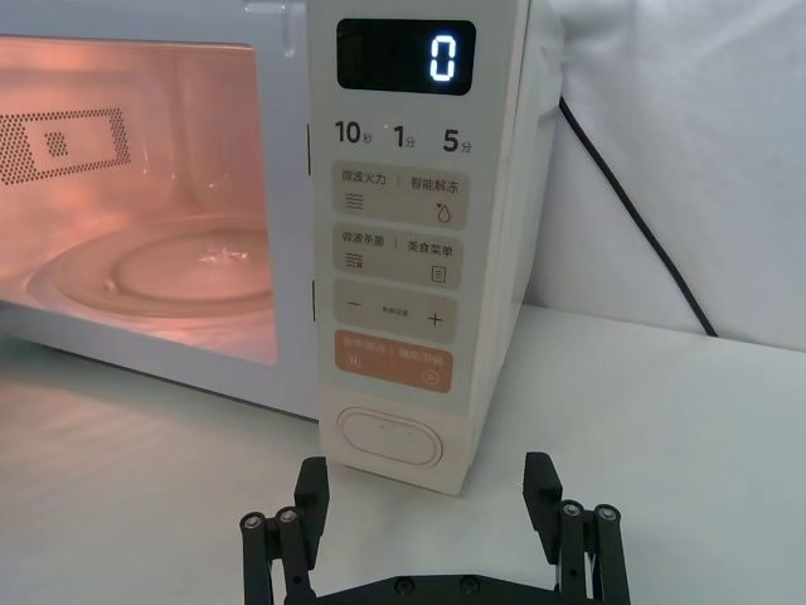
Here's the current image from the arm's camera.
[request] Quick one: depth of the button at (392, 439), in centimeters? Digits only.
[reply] 25.8
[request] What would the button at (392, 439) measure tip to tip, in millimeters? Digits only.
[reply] 59
